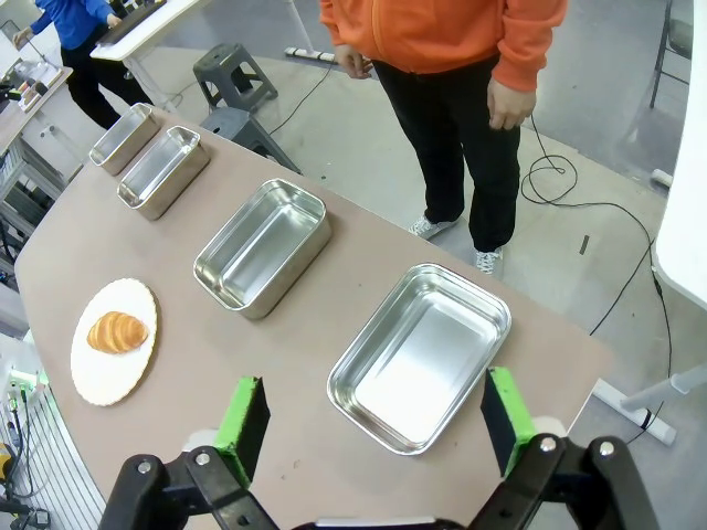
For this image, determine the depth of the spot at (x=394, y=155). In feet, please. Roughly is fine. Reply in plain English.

The range from the camera to the spot at (x=394, y=155) is 6 ft.

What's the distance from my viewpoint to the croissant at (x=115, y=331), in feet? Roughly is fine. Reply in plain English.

The picture puts the croissant at (x=115, y=331) at a depth of 2 ft.

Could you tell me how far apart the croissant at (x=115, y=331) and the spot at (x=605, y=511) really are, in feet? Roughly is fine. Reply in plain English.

The Euclidean distance from the croissant at (x=115, y=331) to the spot at (x=605, y=511) measures 2 ft.

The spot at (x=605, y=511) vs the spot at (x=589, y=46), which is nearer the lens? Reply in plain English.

Checking the spot at (x=605, y=511) against the spot at (x=589, y=46), the one with less depth is the spot at (x=605, y=511).

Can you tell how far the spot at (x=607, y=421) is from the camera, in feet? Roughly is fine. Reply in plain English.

Relative to the camera, the spot at (x=607, y=421) sits at a depth of 3 ft.

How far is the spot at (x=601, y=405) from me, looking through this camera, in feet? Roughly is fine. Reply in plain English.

From the lens, the spot at (x=601, y=405) is about 3 ft away.

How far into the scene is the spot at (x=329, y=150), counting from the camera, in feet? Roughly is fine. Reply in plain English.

In this image, the depth of the spot at (x=329, y=150) is roughly 6 ft.

